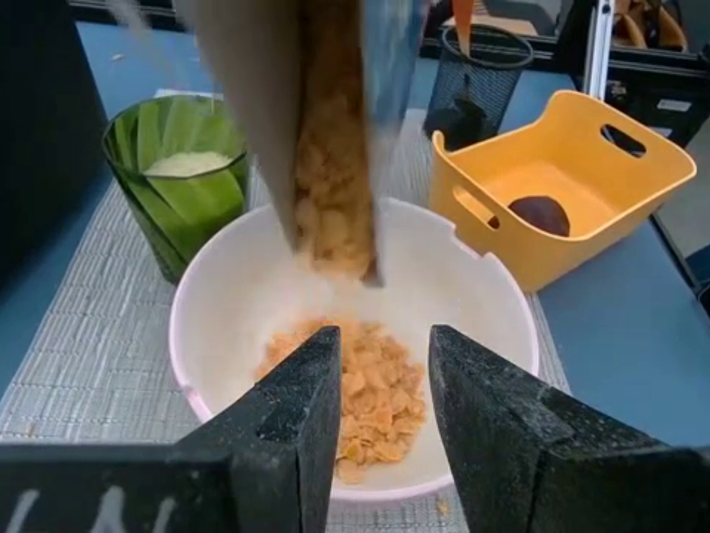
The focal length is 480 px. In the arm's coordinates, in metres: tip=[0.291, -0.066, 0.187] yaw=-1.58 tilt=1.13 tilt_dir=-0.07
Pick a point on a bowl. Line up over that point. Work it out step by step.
Bowl: at (250, 289)
Spot straight below the gripper: (342, 503)
Gap right in the picture: about -0.053 m
Gap up in the picture: about 0.135 m
Picture right, in the arm's axes = (cos(yaw), sin(yaw)) = (cos(-1.58), sin(-1.58)) = (-0.009, -1.000)
Picture up, in the arm's axes = (-sin(yaw), cos(yaw)) = (1.000, -0.009)
Move = gap right * picture right + gap up * picture up = -0.053 * (-0.009, -1.000) + 0.135 * (1.000, -0.009) = (0.135, 0.052) m
New position = tip + move = (0.291, -0.066) + (0.135, 0.052) = (0.426, -0.014) m
Distance to move = sqrt(0.135^2 + 0.052^2) = 0.145 m
Already lined up (within 0.02 m)? 0.145 >= 0.02, so no
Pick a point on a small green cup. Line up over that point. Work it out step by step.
Small green cup: at (185, 206)
Spot straight below the gripper: (342, 503)
Gap right in the picture: about -0.093 m
Gap up in the picture: about 0.157 m
Picture right, in the arm's axes = (cos(yaw), sin(yaw)) = (cos(-1.58), sin(-1.58)) = (-0.009, -1.000)
Picture up, in the arm's axes = (-sin(yaw), cos(yaw)) = (1.000, -0.009)
Move = gap right * picture right + gap up * picture up = -0.093 * (-0.009, -1.000) + 0.157 * (1.000, -0.009) = (0.158, 0.092) m
New position = tip + move = (0.291, -0.066) + (0.158, 0.092) = (0.449, 0.026) m
Distance to move = sqrt(0.158^2 + 0.092^2) = 0.183 m
Already lined up (within 0.02 m)? 0.183 >= 0.02, so no
